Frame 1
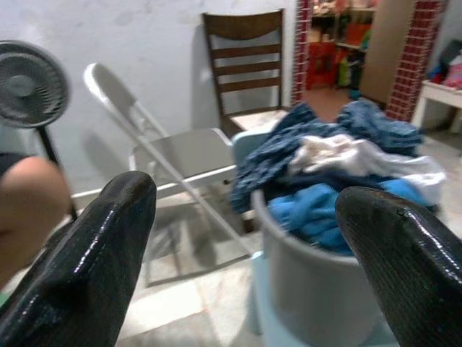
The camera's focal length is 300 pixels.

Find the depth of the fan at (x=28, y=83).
Around 93.0 cm

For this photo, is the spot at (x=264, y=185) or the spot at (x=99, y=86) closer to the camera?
The spot at (x=264, y=185)

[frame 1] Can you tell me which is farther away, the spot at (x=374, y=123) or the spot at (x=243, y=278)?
The spot at (x=243, y=278)

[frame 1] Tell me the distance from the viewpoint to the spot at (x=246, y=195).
Around 58.6 cm

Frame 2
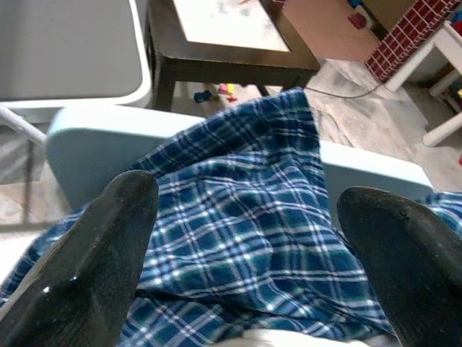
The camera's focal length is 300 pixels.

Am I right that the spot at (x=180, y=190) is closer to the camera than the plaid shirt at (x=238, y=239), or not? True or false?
False

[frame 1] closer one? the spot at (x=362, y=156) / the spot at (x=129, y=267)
The spot at (x=129, y=267)

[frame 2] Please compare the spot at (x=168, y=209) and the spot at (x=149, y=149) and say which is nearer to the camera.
The spot at (x=168, y=209)

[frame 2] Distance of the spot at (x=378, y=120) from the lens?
Around 153.6 cm

